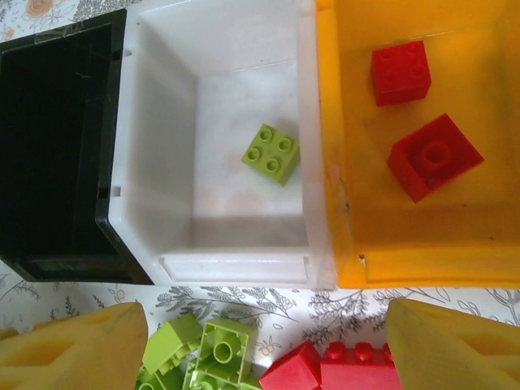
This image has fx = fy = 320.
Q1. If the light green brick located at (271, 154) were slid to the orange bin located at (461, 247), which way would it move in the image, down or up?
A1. down

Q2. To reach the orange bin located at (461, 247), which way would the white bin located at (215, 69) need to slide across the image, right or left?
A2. right

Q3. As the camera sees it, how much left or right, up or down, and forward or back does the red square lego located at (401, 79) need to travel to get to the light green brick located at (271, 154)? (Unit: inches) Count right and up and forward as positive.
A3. [-3.2, -1.8, 0.8]

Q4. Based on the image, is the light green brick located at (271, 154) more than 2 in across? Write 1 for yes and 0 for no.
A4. 0

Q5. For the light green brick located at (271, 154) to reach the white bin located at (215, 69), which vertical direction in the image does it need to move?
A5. up

